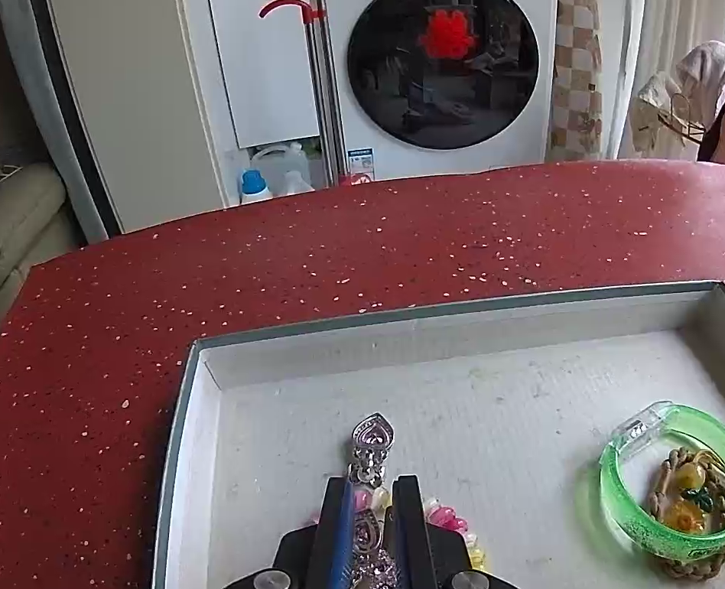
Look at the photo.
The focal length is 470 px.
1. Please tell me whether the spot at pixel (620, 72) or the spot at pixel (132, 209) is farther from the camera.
the spot at pixel (620, 72)
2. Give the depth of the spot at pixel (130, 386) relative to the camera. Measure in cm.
24.2 centimetres
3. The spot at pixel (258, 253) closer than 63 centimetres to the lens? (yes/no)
yes
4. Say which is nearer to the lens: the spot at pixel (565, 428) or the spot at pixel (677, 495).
the spot at pixel (677, 495)
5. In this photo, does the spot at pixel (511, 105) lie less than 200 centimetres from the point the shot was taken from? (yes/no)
yes
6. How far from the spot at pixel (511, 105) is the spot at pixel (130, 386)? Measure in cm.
119.8 centimetres
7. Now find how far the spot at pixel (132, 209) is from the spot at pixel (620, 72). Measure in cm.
142.2 centimetres
